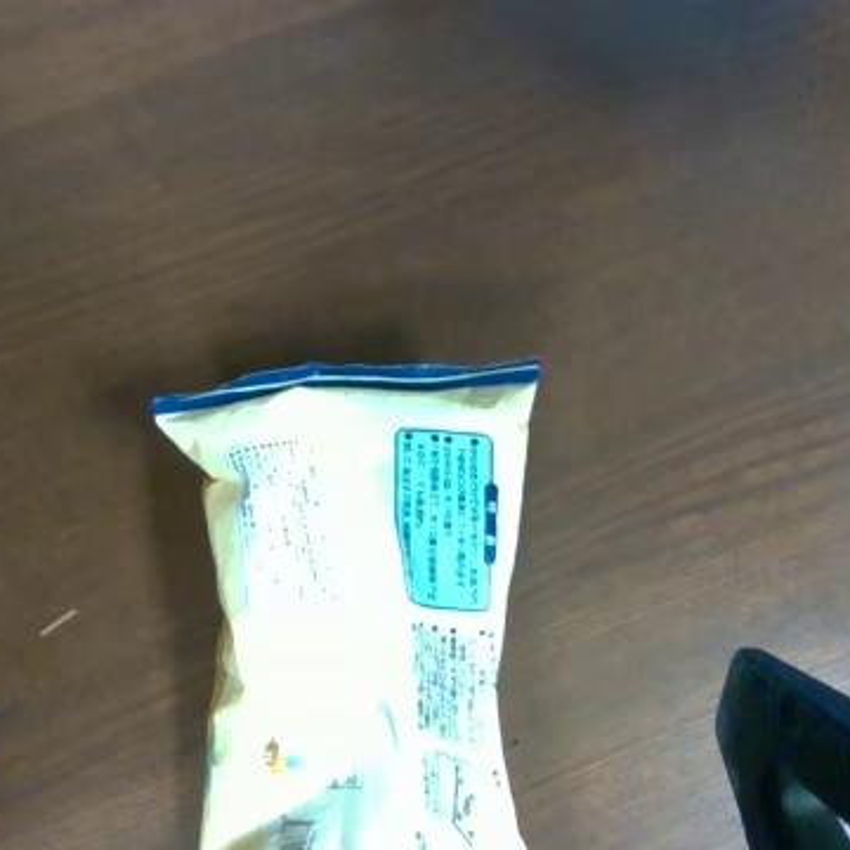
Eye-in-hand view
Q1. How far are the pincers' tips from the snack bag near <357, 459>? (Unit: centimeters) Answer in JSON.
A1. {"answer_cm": 17.0}

